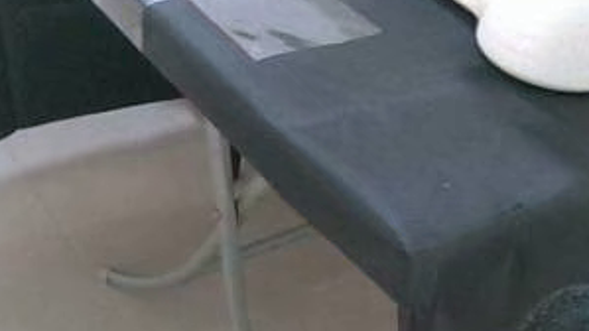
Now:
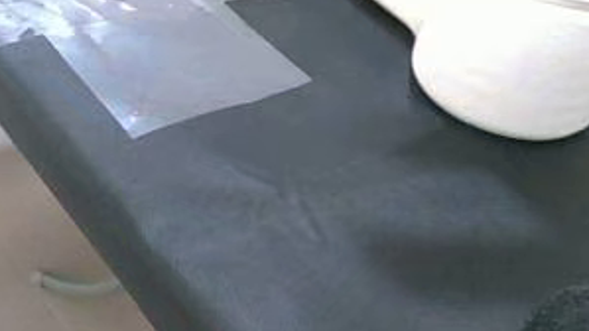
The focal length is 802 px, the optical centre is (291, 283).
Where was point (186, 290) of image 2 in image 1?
[300, 152]
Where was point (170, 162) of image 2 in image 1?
[283, 78]
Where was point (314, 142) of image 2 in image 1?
[386, 70]
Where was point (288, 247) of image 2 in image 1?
[370, 130]
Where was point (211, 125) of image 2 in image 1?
[311, 56]
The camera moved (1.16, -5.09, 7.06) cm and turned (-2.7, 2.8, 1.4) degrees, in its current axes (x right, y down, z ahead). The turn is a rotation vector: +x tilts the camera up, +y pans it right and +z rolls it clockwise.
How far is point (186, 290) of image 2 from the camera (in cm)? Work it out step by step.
Same point in image 1: (300, 152)
Lens distortion: small
Corrected for the turn = (300, 152) rotated by (2.7, -2.8, -1.4) degrees = (257, 113)
Shift in y = 113 - 290 = -177 px
Pixels from centre = 113 - 283 = -170 px
Depth = (focal length * move down - pixels from centre * move ahead) / shift = (802 * (-5.09) - (-170) * 7.06) / (-177) = (-4082.18 - (-1200.2)) / (-177) = -2881.98 / (-177) = 16.3 cm
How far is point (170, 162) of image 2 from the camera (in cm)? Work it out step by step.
Same point in image 1: (283, 78)
Lens distortion: small
Corrected for the turn = (283, 78) rotated by (2.7, -2.8, -1.4) degrees = (238, 38)
Shift in y = 38 - 162 = -124 px
Pixels from centre = 38 - 283 = -245 px
Depth = (focal length * move down - pixels from centre * move ahead) / shift = (802 * (-5.09) - (-245) * 7.06) / (-124) = (-4082.18 - (-1729.7)) / (-124) = -2352.48 / (-124) = 19.0 cm
